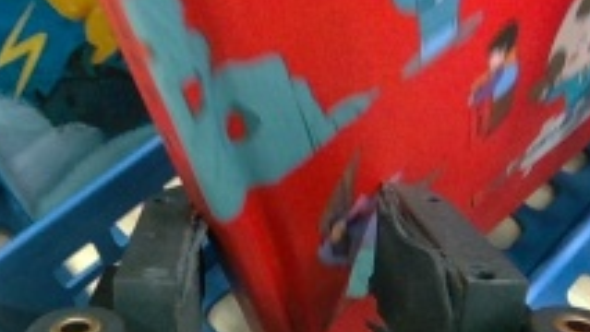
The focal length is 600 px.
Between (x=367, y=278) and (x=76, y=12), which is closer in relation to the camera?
(x=367, y=278)

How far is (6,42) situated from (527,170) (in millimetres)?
155

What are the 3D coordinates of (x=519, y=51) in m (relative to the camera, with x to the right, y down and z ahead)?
(0.047, -0.024, 0.134)

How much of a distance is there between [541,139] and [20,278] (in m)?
0.15

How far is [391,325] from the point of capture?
89 millimetres

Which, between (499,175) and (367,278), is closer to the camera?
(367,278)

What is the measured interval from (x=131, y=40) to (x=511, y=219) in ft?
0.65

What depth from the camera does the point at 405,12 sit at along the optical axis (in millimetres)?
94

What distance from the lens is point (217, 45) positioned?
7.3 centimetres

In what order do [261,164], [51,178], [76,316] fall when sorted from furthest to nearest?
[51,178] > [261,164] > [76,316]

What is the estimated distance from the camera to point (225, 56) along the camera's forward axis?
0.245 ft

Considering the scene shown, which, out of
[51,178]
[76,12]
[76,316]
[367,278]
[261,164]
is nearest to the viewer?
[76,316]

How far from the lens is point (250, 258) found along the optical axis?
94 millimetres

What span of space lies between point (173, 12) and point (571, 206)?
210mm

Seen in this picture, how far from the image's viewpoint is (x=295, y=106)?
0.09m

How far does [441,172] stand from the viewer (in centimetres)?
14.0

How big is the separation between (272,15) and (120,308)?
0.04 meters

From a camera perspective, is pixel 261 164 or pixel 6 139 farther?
pixel 6 139

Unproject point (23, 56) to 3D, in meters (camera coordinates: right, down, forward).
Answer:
(-0.077, -0.031, 0.165)

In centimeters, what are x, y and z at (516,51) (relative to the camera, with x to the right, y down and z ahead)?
(4.6, -2.4, 13.2)

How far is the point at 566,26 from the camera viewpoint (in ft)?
0.49

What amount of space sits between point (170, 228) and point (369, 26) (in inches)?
1.63

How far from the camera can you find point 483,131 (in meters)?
0.14
